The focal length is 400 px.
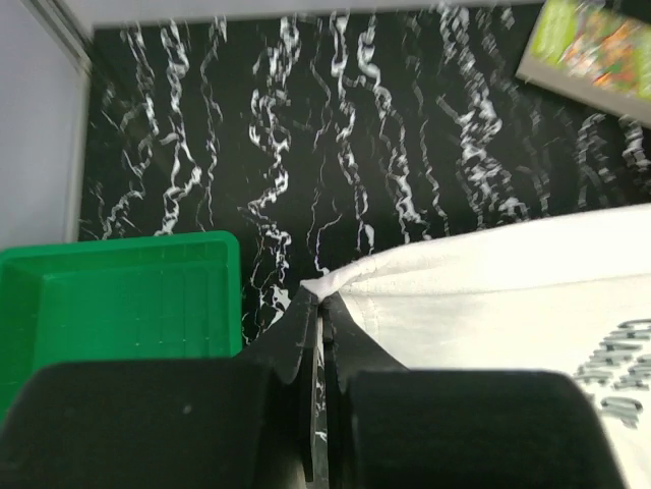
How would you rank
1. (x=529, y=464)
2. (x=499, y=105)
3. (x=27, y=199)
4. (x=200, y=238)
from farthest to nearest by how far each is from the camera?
1. (x=499, y=105)
2. (x=27, y=199)
3. (x=200, y=238)
4. (x=529, y=464)

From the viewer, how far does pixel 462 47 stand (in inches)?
21.73

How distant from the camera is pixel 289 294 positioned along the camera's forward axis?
45.0 centimetres

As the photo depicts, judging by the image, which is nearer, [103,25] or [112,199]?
[112,199]

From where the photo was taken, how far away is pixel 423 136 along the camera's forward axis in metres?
0.511

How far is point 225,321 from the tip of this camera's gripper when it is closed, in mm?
316

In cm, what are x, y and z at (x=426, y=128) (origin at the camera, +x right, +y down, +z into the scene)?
(13.0, -15.5, 51.4)

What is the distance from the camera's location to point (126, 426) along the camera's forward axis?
32 mm

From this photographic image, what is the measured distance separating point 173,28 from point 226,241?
1.155 feet

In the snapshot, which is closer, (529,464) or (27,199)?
(529,464)

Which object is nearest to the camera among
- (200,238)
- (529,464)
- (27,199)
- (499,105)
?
(529,464)

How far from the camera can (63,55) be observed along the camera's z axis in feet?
1.721

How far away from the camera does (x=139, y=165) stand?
19.24 inches

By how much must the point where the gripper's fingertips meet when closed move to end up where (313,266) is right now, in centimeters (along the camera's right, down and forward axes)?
(-1.3, 0.2, 31.1)

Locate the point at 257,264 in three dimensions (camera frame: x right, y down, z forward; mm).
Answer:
(-80, 19, 459)

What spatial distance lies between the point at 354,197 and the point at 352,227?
0.129ft

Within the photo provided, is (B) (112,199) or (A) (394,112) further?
(A) (394,112)

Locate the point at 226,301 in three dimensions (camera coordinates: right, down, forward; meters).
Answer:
(-0.113, 0.059, 0.444)

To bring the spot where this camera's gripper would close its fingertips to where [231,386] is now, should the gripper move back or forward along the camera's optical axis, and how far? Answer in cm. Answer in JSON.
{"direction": "back", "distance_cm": 11.5}

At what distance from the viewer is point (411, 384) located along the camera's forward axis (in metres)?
0.034

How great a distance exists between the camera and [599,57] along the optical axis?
0.521m

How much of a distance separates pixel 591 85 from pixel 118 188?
0.615m

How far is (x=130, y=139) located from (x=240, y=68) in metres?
0.171

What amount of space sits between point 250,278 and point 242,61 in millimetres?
300

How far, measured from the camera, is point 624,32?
1.752 ft

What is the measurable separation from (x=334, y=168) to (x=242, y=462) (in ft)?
1.562

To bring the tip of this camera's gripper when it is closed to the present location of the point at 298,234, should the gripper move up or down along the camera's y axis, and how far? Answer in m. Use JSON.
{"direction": "up", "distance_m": 0.035}
